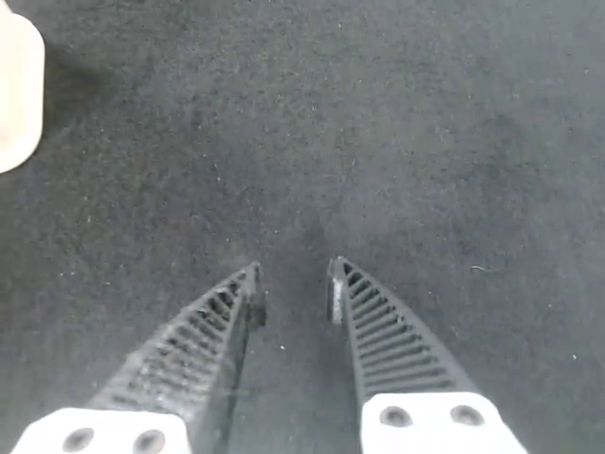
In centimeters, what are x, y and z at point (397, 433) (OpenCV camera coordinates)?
(1.7, 3.6, 7.3)

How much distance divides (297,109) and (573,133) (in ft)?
0.393

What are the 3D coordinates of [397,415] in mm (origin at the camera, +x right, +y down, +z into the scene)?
(18, 35, 78)

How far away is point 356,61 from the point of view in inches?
7.44

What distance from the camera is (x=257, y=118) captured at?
180mm

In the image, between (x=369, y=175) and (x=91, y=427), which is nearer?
(x=91, y=427)

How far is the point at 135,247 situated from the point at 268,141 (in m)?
0.067

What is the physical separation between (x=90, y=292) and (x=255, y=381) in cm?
6.8

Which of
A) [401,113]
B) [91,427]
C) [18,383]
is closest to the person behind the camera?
[91,427]

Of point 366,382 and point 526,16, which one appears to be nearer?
point 366,382

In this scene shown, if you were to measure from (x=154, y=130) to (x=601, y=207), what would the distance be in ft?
0.614

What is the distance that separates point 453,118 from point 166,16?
133 millimetres

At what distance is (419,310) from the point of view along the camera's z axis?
163 mm

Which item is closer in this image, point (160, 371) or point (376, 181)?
point (160, 371)

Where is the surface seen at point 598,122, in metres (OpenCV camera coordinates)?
(0.132, -0.043, 0.188)

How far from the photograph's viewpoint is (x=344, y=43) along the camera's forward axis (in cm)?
19.1

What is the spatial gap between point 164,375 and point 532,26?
8.39 inches

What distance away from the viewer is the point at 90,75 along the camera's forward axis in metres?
0.181

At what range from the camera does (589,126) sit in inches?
7.38

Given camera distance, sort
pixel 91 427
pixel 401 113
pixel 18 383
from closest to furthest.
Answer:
pixel 91 427
pixel 18 383
pixel 401 113

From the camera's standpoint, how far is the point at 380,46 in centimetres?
19.2

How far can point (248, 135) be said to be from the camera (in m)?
0.177

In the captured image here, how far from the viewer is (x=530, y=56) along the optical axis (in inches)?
7.66
